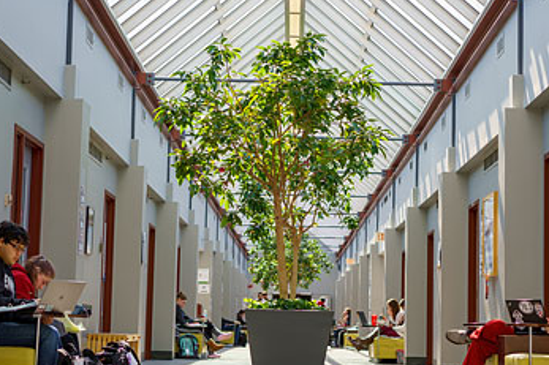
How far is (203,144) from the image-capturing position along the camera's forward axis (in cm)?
1128

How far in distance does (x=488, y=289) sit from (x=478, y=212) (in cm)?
180

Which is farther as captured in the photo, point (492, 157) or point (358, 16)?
point (358, 16)

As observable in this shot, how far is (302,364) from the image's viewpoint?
419 inches

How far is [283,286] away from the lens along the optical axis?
11.2 metres

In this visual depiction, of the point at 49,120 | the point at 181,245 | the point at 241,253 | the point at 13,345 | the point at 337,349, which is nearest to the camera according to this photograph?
the point at 13,345

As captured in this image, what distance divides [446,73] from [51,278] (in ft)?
24.5

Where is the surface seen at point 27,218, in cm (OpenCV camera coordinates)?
(-224, 33, 975)

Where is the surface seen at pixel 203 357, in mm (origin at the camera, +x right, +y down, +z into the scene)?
(-1176, 2900, 17819)

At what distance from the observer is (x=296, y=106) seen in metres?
10.9

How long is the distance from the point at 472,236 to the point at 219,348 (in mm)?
9100

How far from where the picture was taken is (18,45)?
27.2ft

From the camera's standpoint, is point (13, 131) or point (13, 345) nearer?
point (13, 345)

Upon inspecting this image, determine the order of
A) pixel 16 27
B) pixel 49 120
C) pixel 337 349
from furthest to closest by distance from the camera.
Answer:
pixel 337 349
pixel 49 120
pixel 16 27

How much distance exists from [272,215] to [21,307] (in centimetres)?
577

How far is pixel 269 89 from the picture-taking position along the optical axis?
10.9 metres

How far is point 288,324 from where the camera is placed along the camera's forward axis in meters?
10.5

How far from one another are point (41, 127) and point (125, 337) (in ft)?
7.36

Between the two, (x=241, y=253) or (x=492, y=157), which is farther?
(x=241, y=253)

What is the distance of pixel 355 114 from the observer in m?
11.3

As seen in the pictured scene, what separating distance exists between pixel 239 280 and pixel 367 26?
2674cm

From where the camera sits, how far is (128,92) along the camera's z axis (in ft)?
45.7

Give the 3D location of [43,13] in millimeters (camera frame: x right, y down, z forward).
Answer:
(-1989, -1457, 9225)
